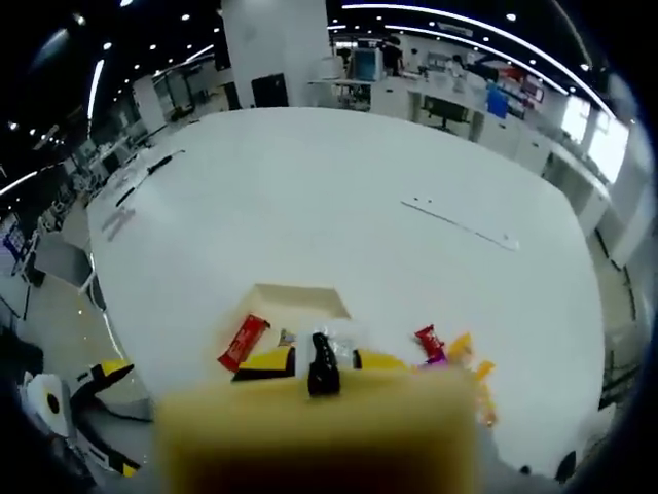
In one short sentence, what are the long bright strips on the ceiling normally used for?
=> They are used to light the room.
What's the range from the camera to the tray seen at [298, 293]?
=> 0.28 metres
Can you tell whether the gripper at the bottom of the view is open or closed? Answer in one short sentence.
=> It's hard to tell, because the blurry yellow part in front hides much of the gripper.
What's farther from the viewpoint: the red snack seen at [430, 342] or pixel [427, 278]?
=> pixel [427, 278]
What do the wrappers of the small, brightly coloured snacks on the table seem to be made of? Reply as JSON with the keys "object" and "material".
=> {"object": "snack wrappers", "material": "plastic"}
